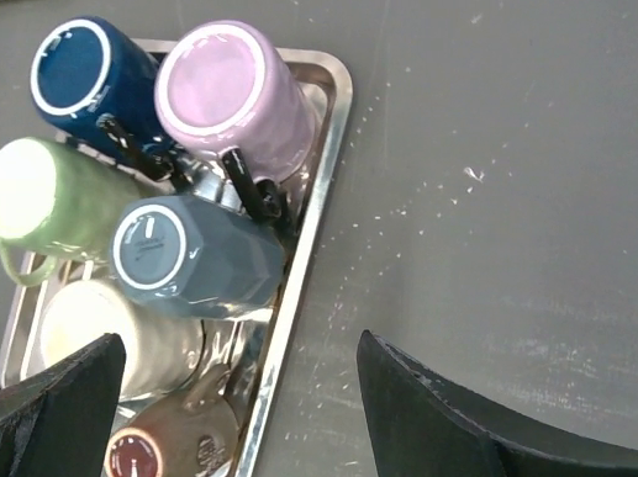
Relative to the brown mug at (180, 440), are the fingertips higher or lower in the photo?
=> Higher.
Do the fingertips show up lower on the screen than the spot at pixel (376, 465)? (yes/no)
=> No.
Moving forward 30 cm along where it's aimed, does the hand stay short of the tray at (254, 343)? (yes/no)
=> No.
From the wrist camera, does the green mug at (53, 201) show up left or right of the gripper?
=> Left.
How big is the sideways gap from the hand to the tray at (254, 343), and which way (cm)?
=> Right 0.5 cm.
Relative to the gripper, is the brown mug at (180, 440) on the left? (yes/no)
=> Yes.
